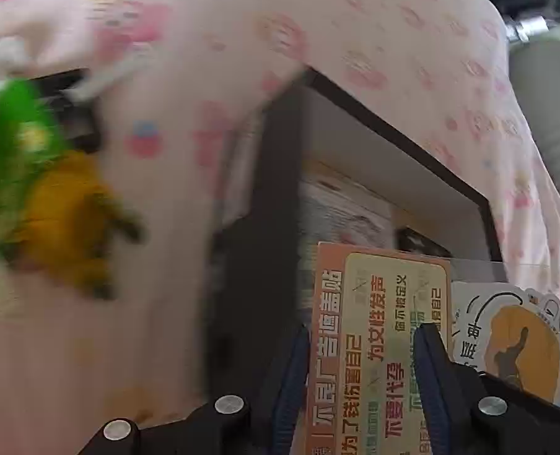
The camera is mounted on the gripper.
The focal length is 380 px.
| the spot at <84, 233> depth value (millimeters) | 222 |
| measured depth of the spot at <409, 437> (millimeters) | 116 |
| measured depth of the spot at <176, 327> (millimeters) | 258 |
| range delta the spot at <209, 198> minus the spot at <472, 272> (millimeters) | 161 |
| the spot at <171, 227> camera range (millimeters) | 279 |
